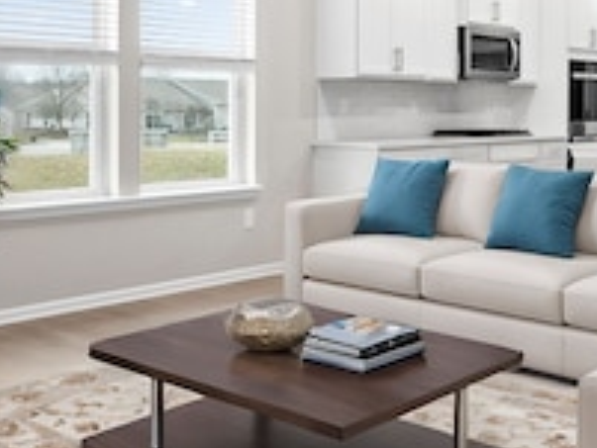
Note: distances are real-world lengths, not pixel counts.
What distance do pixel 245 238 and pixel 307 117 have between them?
961 millimetres

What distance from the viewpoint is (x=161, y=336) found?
3.11 meters

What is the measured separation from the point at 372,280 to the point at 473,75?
3.25m

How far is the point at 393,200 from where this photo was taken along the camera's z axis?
4640 mm

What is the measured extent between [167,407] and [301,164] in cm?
315

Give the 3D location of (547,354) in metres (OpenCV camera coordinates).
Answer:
(0.99, 0.51, 3.66)

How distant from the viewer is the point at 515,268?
12.6 feet

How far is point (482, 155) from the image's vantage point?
22.4 feet

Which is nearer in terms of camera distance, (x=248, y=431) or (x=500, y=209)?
(x=248, y=431)

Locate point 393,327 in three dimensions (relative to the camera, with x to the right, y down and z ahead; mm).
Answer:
(295, 310, 2855)

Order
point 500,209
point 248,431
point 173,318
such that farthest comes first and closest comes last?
point 173,318
point 500,209
point 248,431

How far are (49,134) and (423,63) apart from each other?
2.75m

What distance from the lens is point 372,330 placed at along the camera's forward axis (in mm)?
2811

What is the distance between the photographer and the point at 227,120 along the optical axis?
6.06 meters

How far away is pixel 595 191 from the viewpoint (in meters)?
4.12

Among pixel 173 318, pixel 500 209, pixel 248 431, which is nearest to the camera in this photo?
pixel 248 431

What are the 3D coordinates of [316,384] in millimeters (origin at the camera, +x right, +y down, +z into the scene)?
(57, 434, 2613)

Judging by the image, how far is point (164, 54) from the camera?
555 centimetres

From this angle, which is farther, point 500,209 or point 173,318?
point 173,318

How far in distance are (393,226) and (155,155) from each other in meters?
1.73

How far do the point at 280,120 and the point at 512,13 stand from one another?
7.86 feet

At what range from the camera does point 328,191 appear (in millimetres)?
6415
